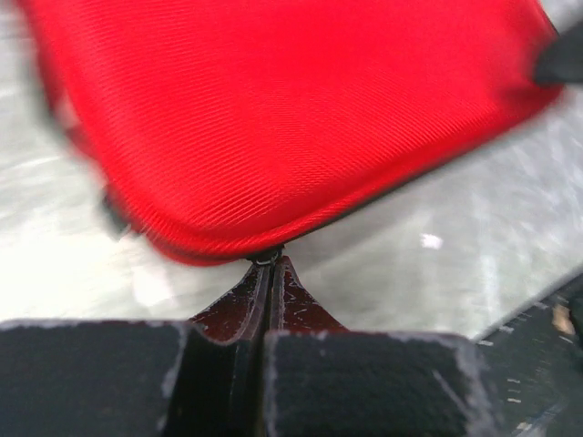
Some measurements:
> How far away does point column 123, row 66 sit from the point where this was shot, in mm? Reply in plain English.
The range from the camera to point column 123, row 66 is 111 mm.
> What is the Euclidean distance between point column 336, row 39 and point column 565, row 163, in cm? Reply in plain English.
The actual distance between point column 336, row 39 and point column 565, row 163 is close to 26.2 cm.
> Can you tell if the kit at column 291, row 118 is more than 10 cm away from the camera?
Yes.
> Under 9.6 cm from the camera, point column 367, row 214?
No.
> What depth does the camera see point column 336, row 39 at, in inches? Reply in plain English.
Looking through the camera, point column 336, row 39 is about 5.7 in away.
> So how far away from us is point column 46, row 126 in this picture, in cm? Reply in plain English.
The camera sees point column 46, row 126 at a depth of 18.7 cm.
